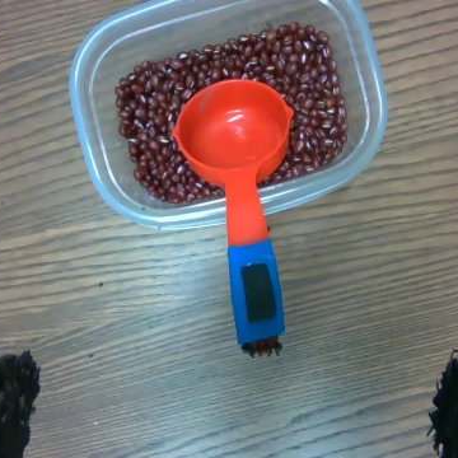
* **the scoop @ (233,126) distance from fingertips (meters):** 0.19
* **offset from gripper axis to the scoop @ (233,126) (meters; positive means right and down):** [-0.01, -0.02]
